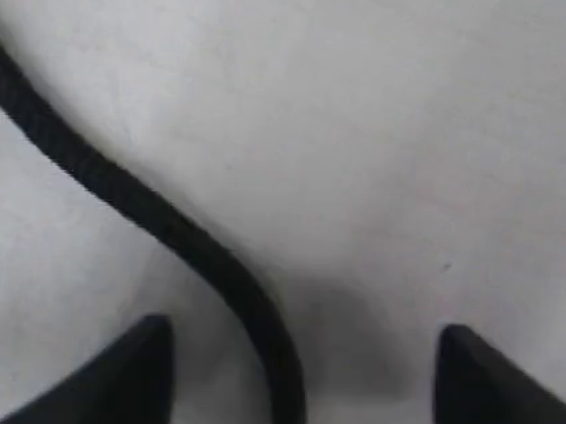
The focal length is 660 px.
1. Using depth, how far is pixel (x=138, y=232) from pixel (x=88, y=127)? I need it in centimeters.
2.1 centimeters
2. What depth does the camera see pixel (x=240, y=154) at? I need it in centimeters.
11.9 centimeters
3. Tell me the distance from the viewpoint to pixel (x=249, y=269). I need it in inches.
4.8 inches
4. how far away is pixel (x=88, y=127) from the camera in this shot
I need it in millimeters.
118 millimeters
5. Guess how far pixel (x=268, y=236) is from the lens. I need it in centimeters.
12.2 centimeters
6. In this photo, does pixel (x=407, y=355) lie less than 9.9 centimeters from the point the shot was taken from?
no
